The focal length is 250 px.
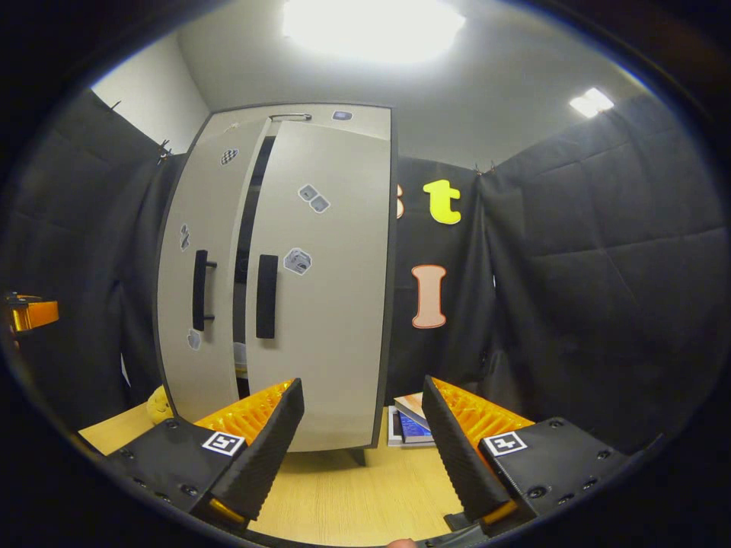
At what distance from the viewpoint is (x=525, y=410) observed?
25.39 inches

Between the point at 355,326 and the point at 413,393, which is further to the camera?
the point at 413,393

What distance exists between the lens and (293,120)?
0.51m

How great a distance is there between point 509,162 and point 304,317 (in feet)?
4.07

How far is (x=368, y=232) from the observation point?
431 mm

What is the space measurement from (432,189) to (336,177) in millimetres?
921

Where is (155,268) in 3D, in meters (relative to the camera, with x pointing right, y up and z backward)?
(-0.453, 0.018, -0.381)

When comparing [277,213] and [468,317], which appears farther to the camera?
[468,317]

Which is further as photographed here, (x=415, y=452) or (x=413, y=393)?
(x=413, y=393)

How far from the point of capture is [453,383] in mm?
1027

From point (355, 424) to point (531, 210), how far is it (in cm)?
103.4

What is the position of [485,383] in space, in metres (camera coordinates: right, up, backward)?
(0.578, -0.596, -0.958)

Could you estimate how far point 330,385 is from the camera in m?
0.38

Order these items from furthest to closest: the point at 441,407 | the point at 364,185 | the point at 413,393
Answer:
1. the point at 413,393
2. the point at 364,185
3. the point at 441,407

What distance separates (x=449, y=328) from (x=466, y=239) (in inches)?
20.11

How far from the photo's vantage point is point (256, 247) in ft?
1.10

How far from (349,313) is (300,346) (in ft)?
0.34

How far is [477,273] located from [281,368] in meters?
1.04

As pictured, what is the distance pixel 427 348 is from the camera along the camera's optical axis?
106.1 centimetres

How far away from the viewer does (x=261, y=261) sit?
13.10 inches

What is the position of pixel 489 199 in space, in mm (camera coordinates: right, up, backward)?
(654, 454, -1118)

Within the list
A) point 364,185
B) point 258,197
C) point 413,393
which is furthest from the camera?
point 413,393

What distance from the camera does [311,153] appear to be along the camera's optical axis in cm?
38.6
